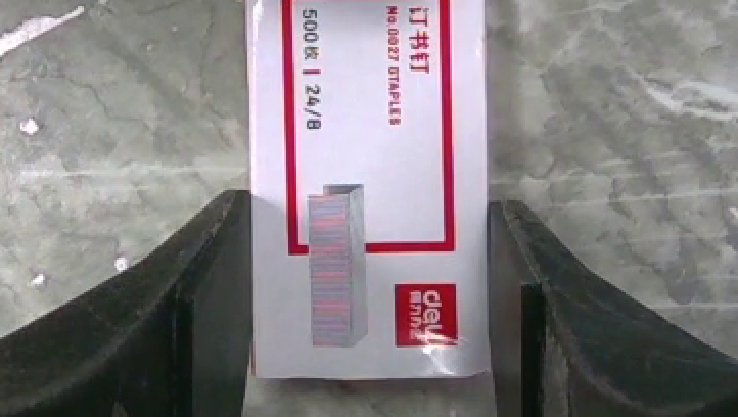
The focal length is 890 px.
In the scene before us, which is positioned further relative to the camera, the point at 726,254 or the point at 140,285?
the point at 726,254

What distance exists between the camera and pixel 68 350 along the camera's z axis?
0.09 metres

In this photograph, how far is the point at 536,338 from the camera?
103 millimetres

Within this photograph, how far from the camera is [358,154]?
0.480ft

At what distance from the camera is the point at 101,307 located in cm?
10.1

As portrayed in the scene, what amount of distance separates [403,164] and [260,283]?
0.101ft

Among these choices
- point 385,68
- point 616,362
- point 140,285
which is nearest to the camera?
point 616,362

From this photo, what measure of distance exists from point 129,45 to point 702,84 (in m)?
0.10

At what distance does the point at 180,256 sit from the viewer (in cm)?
11.8

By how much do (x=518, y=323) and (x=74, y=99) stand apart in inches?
3.42

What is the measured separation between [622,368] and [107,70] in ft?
0.36

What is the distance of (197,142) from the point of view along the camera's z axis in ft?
0.51

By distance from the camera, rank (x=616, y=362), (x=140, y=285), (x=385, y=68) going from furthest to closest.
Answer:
1. (x=385, y=68)
2. (x=140, y=285)
3. (x=616, y=362)

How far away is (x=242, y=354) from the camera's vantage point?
0.15 metres

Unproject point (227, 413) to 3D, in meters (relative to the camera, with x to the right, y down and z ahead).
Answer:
(-0.020, 0.029, 0.133)

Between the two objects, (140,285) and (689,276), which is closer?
(140,285)

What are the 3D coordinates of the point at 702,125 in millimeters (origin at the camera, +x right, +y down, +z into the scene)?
(58, -14, 150)

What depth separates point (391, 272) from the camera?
0.487 ft

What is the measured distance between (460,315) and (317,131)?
38 millimetres

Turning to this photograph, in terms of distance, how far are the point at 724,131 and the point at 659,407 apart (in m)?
0.11

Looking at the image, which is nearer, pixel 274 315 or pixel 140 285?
pixel 140 285

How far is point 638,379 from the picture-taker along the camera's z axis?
2.79 inches

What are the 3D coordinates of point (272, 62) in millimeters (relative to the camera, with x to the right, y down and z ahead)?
(-16, -24, 146)
